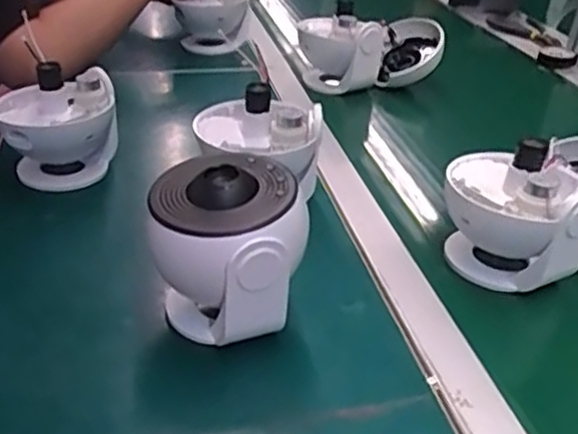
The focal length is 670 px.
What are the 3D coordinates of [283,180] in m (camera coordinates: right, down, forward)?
(-0.004, -0.025, 0.476)

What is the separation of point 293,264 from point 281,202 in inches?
1.78

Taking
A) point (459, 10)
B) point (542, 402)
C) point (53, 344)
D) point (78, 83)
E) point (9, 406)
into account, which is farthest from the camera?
point (459, 10)

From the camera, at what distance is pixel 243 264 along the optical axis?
17.34 inches

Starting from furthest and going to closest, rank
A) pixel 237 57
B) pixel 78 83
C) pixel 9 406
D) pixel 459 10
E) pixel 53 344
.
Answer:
pixel 459 10 > pixel 237 57 > pixel 78 83 > pixel 53 344 > pixel 9 406

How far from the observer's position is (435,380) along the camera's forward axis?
477 millimetres

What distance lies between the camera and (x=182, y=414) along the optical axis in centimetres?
44.4

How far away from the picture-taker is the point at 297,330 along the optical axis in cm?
50.5

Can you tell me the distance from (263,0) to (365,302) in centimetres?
116.0

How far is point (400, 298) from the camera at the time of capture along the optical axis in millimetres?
552

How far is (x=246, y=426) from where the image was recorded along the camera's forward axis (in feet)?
1.439

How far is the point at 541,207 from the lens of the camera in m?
0.532

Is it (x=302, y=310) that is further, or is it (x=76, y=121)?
(x=76, y=121)

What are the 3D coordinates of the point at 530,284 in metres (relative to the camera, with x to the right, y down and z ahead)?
(0.194, 0.055, 0.563)

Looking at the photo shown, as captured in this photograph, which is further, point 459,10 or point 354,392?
point 459,10

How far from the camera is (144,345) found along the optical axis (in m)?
0.491

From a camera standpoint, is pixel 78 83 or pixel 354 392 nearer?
pixel 354 392

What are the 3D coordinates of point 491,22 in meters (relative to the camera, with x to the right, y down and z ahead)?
(0.355, -0.343, 1.248)

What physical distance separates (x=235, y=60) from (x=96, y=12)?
237 mm

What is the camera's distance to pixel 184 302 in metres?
0.520

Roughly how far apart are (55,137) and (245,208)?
0.266 m

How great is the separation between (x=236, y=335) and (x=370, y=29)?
21.13 inches

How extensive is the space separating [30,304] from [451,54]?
101.5 centimetres
